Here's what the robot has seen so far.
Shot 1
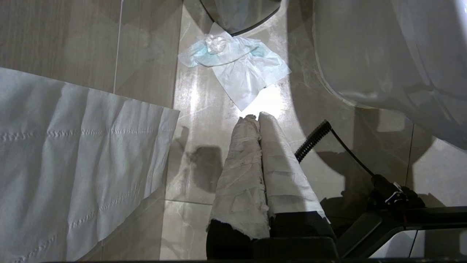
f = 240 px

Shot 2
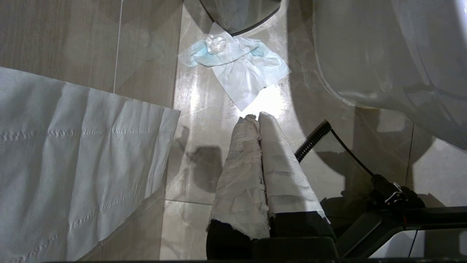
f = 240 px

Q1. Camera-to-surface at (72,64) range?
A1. about 23.8 centimetres

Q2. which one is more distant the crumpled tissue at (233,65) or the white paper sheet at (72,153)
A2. the crumpled tissue

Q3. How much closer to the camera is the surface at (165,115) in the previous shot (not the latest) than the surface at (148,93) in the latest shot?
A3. 18.3 centimetres

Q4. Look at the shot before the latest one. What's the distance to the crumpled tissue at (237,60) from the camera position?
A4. about 57.4 centimetres

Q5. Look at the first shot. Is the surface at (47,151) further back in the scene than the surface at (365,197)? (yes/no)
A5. no

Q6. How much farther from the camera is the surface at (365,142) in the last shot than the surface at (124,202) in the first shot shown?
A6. 38.6 centimetres

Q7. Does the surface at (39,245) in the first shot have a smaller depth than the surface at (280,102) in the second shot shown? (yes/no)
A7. yes

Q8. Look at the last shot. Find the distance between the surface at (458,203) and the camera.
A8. about 57.1 centimetres

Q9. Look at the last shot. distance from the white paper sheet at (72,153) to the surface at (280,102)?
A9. about 51.2 centimetres

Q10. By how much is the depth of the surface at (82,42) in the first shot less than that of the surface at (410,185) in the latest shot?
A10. 32.5 centimetres

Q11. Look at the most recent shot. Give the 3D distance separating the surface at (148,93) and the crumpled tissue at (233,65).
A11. about 23.4 centimetres

